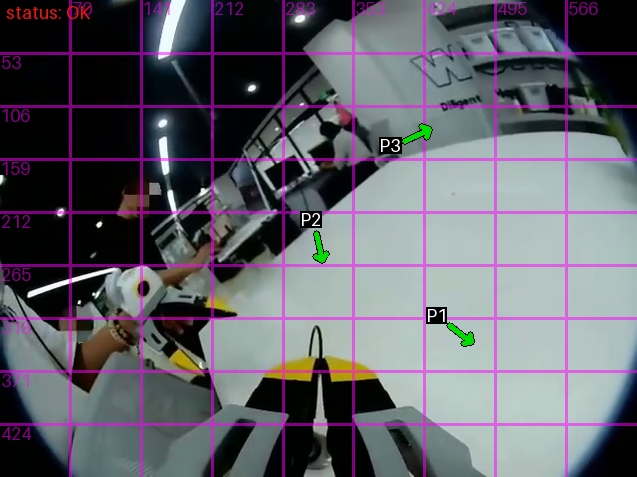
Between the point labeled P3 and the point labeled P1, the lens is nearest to the point labeled P1.
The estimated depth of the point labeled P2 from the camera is 472mm.
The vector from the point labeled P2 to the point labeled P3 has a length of 1042mm.
